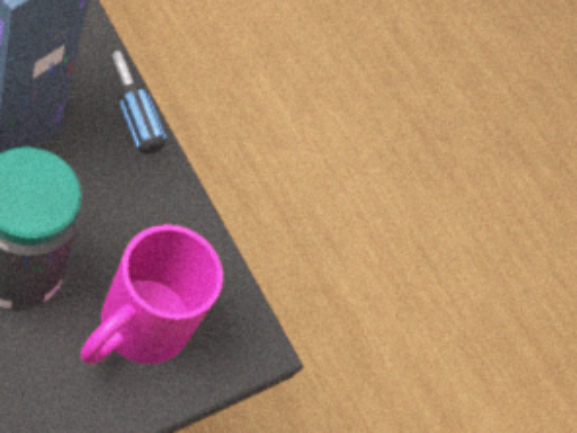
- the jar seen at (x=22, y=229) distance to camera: 0.547m
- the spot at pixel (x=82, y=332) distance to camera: 0.651m
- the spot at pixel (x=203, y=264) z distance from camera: 0.631m
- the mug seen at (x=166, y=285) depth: 0.684m
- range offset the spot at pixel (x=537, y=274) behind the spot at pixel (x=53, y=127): 1.165m
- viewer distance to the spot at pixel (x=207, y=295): 0.629m
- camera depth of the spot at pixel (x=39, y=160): 0.573m
